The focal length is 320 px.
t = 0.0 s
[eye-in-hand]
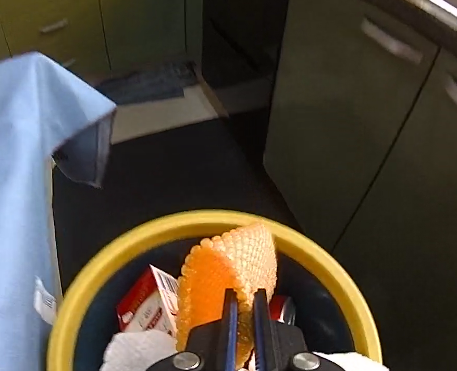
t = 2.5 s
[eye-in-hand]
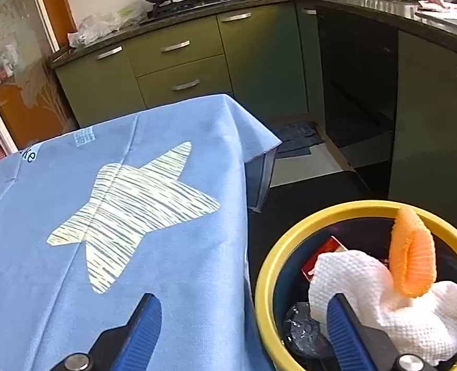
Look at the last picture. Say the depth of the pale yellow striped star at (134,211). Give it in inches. 13.6
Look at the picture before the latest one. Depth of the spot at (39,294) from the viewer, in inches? 8.5
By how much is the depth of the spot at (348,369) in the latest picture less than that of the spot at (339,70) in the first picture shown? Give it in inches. 18.9
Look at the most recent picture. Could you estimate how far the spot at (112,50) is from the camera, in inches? 56.5
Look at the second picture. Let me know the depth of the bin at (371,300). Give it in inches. 8.3
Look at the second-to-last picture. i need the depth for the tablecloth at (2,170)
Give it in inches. 8.9
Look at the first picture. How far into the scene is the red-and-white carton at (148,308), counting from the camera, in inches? 8.6
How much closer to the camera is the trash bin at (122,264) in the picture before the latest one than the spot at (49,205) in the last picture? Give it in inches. 6.5
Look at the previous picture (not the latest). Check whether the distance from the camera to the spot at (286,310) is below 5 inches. no
